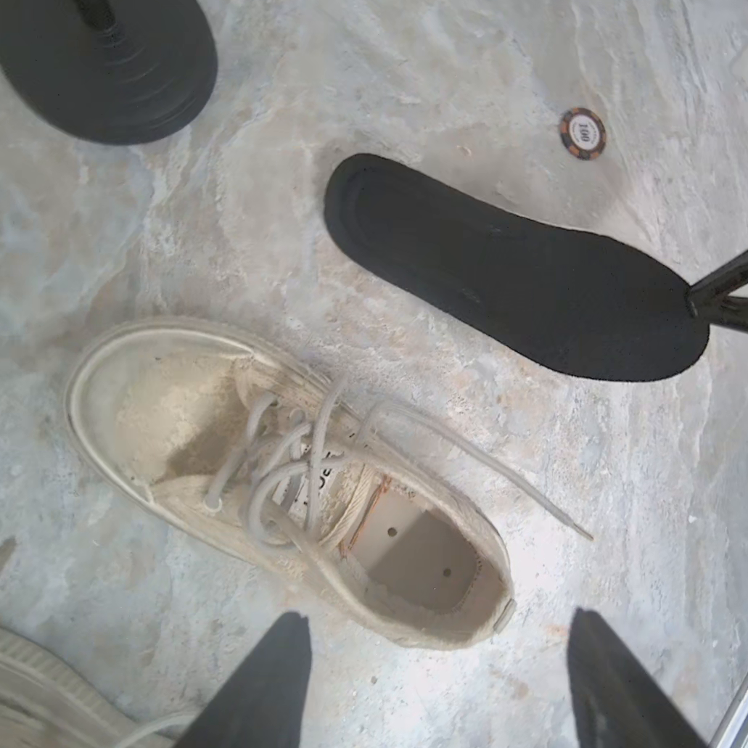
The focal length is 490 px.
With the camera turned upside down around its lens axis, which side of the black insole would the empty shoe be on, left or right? right
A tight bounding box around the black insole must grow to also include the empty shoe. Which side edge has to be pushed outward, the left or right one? left
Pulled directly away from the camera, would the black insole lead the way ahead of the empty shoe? yes
